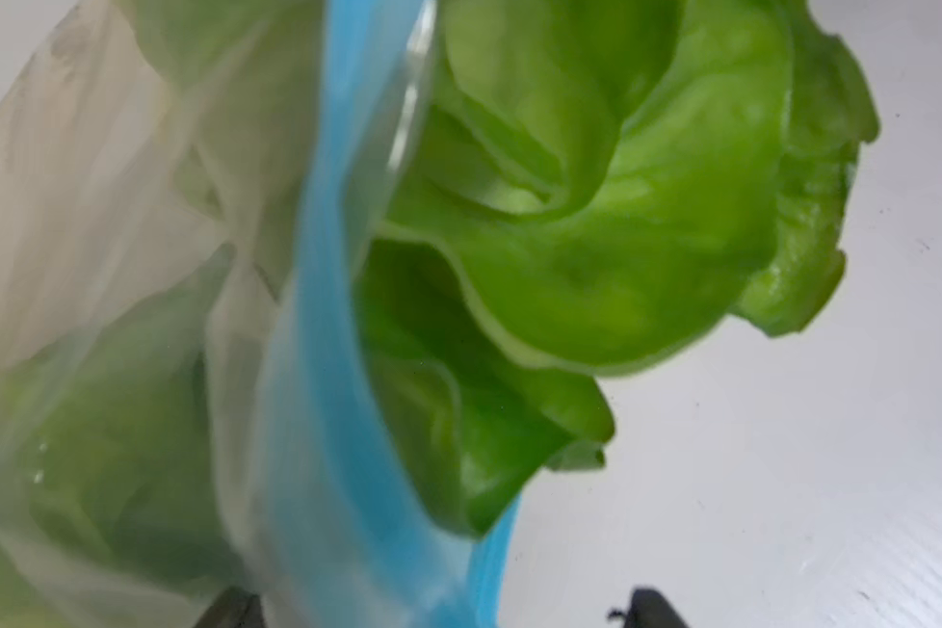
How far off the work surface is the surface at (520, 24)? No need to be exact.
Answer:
It's 20 cm up.
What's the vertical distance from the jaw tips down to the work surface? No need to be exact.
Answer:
I'd estimate 16 cm.
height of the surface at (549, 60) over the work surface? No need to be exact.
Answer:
It's 19 cm up.
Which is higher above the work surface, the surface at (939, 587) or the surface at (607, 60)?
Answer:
It's the surface at (607, 60).
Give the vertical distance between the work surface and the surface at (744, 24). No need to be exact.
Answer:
Its height is 19 cm.
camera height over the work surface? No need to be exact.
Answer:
It's 27 cm up.
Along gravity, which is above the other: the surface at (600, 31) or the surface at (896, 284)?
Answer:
The surface at (600, 31) is higher.
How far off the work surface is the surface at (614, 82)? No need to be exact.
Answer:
Its height is 19 cm.
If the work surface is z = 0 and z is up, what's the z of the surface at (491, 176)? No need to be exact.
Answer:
Its height is 19 cm.
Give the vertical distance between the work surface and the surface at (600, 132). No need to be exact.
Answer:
Its height is 19 cm.
